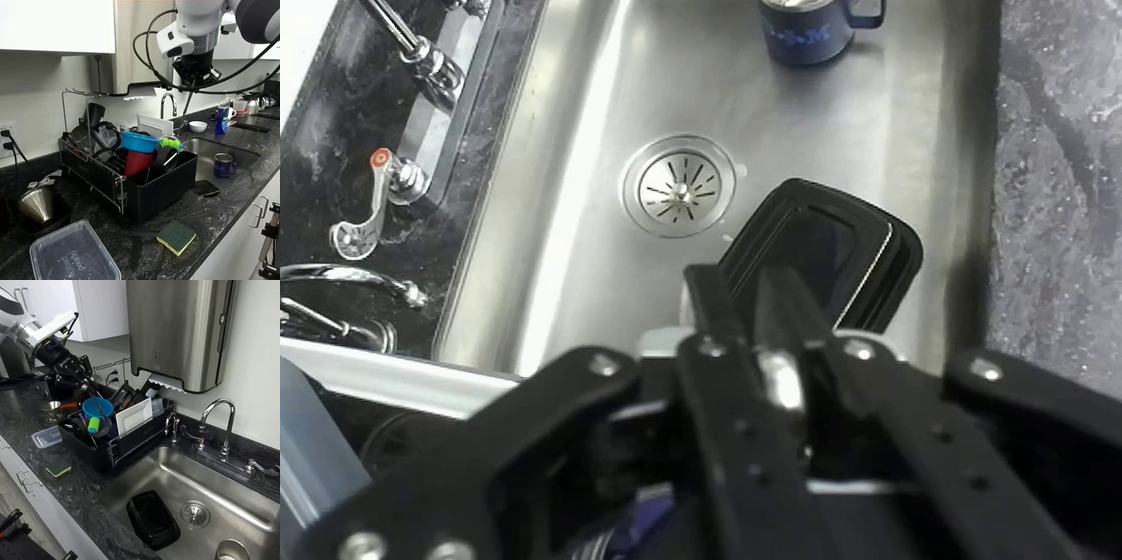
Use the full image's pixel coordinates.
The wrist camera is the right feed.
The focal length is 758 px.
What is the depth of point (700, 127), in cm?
81.1
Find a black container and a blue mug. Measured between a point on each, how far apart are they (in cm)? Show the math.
Black container: pixel (829, 244), depth ≈ 67.5 cm
Blue mug: pixel (807, 26), depth ≈ 73.3 cm
Difference in the image plane ≈ 21.0 cm
Depth difference = 73.3 - 67.5 = 5.8 cm
Distance = √(difference in the image plane² + depth difference²) = √(21.0² + 5.8²) = 21.8 cm
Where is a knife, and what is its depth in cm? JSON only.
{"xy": [783, 381], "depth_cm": 12.9}
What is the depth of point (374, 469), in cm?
47.8
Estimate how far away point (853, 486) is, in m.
0.097
